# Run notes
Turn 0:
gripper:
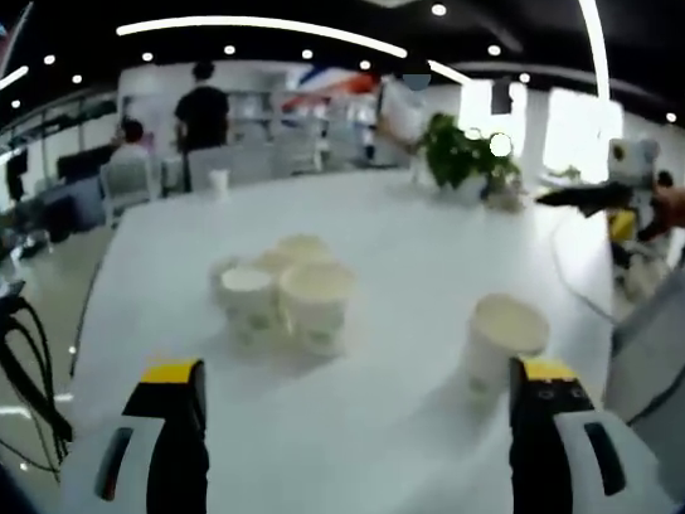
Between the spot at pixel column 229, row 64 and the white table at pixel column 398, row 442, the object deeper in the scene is the spot at pixel column 229, row 64.
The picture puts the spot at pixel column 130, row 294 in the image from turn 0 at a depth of 33 centimeters.
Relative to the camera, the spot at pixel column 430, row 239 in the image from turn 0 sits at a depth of 55 centimeters.
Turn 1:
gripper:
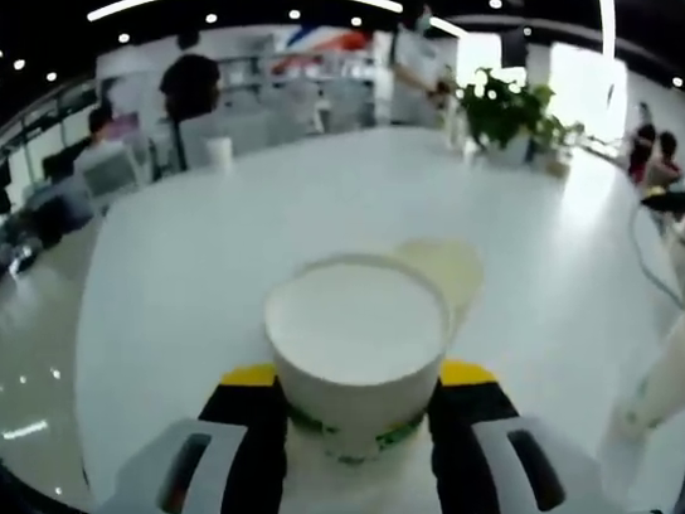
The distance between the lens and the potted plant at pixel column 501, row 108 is 56 centimeters.
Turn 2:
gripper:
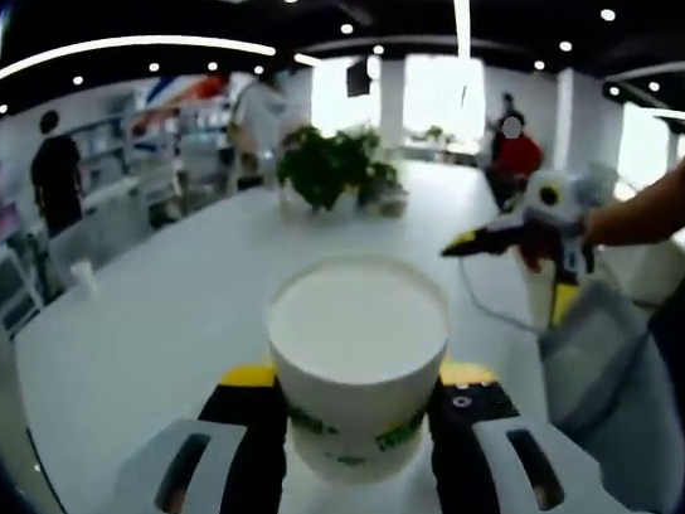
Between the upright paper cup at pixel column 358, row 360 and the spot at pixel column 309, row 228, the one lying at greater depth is the spot at pixel column 309, row 228.
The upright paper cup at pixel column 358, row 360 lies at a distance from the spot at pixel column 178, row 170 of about 308 centimeters.
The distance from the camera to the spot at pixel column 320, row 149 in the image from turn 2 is 71 centimeters.
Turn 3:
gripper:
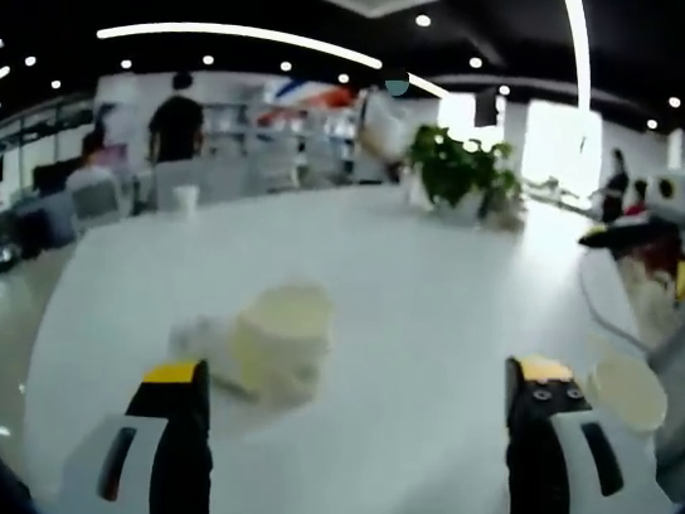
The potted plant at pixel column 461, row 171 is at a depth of 69 centimeters.
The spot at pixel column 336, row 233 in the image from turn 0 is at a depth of 57 centimeters.
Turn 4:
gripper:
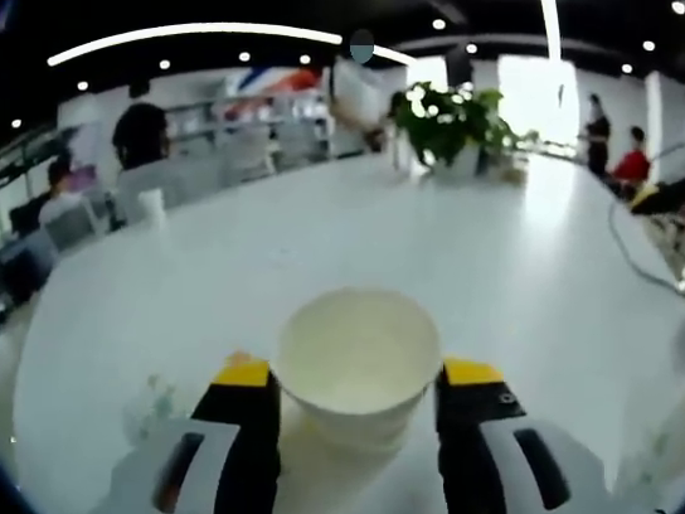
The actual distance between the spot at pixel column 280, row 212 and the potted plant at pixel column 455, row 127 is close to 48 centimeters.
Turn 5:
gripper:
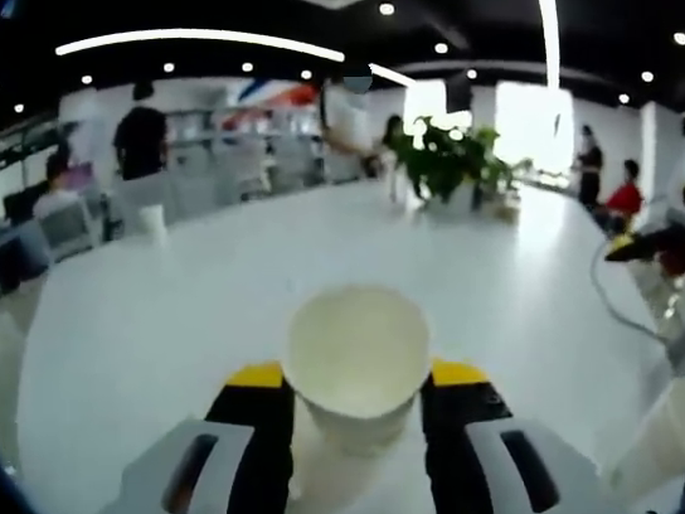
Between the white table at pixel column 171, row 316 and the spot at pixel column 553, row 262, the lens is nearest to the white table at pixel column 171, row 316.
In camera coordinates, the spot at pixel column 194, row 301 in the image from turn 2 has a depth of 51 centimeters.
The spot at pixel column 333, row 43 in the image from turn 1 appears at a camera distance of 420 centimeters.
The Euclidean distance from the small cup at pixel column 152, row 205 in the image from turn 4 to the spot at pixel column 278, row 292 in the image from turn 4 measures 52 centimeters.
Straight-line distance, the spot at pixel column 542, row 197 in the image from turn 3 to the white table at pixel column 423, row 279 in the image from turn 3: 326 centimeters.
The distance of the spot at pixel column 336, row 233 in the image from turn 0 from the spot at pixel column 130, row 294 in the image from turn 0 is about 42 centimeters.
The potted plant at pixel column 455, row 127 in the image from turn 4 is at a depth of 59 centimeters.
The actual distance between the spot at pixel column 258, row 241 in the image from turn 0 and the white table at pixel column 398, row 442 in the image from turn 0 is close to 44 centimeters.
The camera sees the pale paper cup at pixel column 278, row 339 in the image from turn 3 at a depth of 17 centimeters.
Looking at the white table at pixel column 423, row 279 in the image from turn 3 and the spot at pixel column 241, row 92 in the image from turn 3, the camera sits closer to the white table at pixel column 423, row 279 in the image from turn 3.
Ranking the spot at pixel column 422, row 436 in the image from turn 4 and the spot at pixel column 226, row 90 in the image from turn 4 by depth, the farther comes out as the spot at pixel column 226, row 90 in the image from turn 4.
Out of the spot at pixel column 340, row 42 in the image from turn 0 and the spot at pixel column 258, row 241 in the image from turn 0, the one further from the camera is the spot at pixel column 340, row 42 in the image from turn 0.
